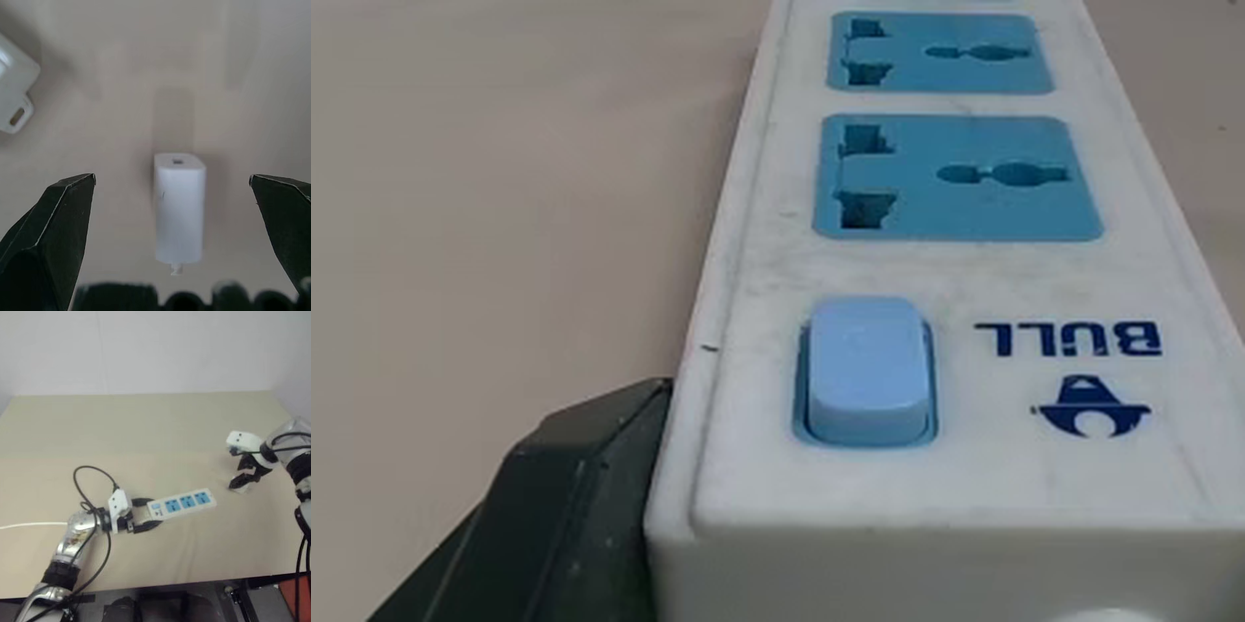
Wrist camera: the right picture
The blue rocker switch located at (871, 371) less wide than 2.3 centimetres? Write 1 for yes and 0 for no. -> 1
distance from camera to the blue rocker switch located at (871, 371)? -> approximately 9 centimetres
